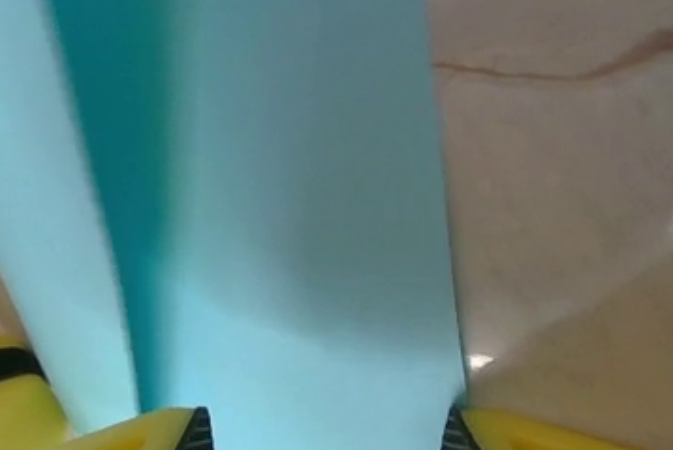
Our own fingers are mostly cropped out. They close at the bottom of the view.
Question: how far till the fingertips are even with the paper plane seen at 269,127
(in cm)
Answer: 0.8 cm

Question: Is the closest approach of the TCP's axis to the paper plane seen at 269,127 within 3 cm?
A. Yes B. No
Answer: B

